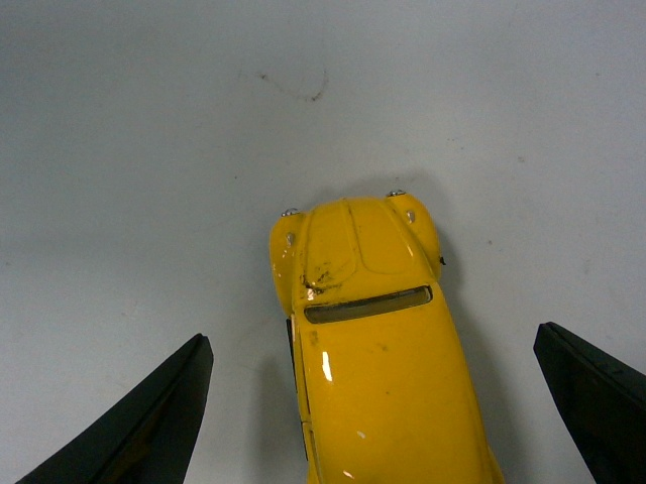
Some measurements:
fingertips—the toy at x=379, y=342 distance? Approximately 1.0 centimeters
